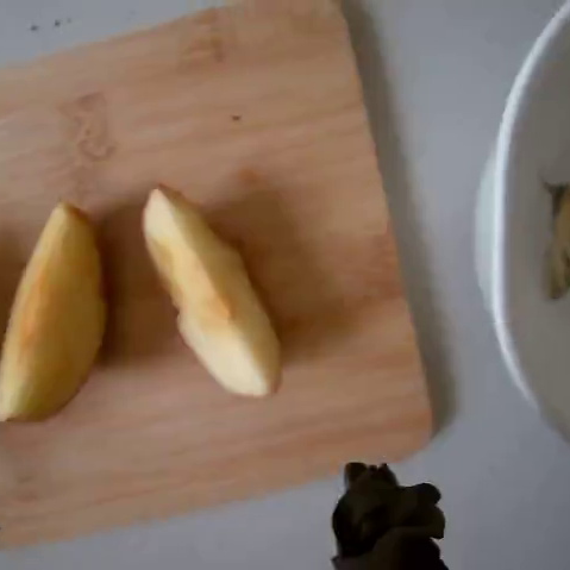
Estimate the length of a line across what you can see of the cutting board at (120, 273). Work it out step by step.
True size ≈ 20.5 cm
Edge pixels: (70, 50), (174, 514)
Size in pixels = √((174 - 70)² + (514 - 50)²) = 476 px
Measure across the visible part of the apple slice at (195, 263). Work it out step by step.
True size ≈ 8.6 cm
Edge pixels: (159, 188), (259, 396)
Size in pixels = √((259 - 159)² + (396 - 188)²) = 231 px
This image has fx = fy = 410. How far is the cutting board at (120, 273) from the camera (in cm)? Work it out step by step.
Distance = focal length × true size / size in pixels = 410 × 20.5 / 476 = 17.7 cm
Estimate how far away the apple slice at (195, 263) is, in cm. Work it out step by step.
Distance = focal length × true size / size in pixels = 410 × 8.6 / 231 = 15.3 cm
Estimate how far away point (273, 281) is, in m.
0.17
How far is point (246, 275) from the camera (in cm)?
17.3
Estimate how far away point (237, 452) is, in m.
0.17
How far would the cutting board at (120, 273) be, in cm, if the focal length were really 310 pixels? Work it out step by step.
Distance = focal length × true size / size in pixels = 310 × 20.5 / 476 = 13.4 cm
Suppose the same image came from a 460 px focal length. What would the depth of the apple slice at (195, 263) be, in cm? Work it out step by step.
Distance = focal length × true size / size in pixels = 460 × 8.6 / 231 = 17.1 cm
